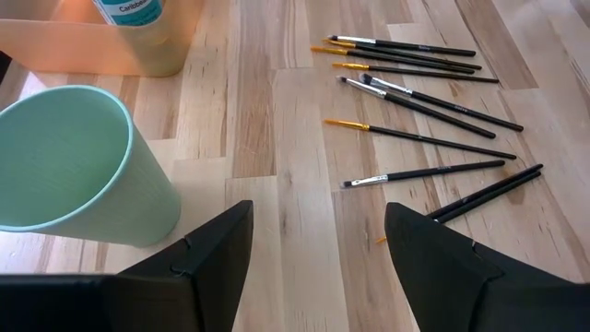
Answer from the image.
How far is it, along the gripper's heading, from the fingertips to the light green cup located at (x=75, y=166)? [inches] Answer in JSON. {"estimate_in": 3.5}
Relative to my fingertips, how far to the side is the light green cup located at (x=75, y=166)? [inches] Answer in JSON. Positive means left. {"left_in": 6.2}
